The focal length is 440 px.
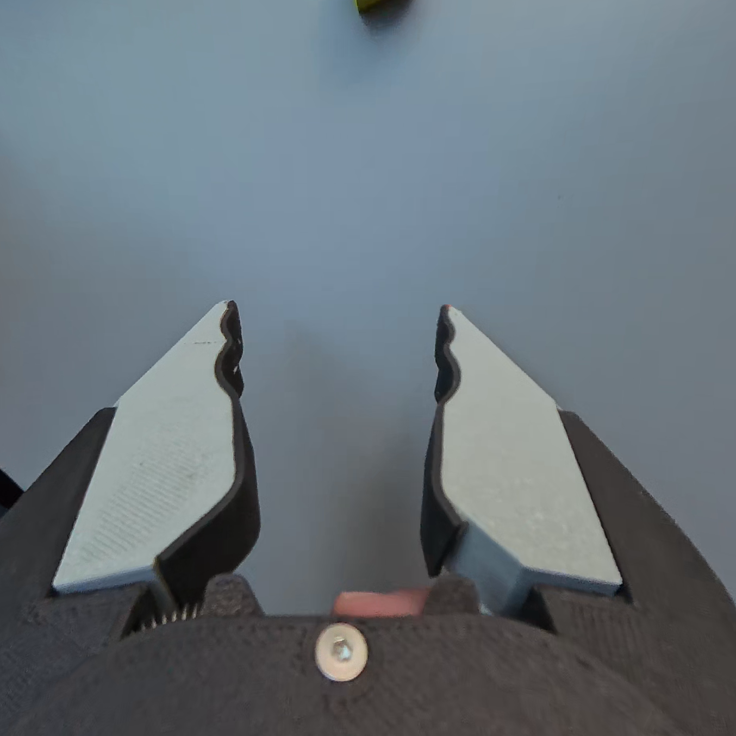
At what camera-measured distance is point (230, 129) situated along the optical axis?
0.593ft

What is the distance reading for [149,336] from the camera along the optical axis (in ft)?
0.625

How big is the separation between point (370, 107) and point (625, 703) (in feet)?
0.629

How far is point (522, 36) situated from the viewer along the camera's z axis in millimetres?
168

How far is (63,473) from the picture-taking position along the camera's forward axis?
0.241 ft

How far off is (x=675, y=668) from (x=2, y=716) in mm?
77

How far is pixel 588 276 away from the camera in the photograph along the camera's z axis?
172 millimetres

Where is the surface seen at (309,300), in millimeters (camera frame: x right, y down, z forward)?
(-26, -30, 183)

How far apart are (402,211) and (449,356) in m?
0.091

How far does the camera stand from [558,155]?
17.0 cm

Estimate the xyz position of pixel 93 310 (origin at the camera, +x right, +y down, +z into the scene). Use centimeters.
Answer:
(-12.7, -2.8, 19.2)

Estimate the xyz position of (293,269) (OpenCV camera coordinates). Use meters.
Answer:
(-0.033, -0.043, 0.183)

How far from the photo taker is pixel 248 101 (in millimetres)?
179

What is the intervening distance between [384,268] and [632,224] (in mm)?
94

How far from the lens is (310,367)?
7.28 inches

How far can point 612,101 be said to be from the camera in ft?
0.548
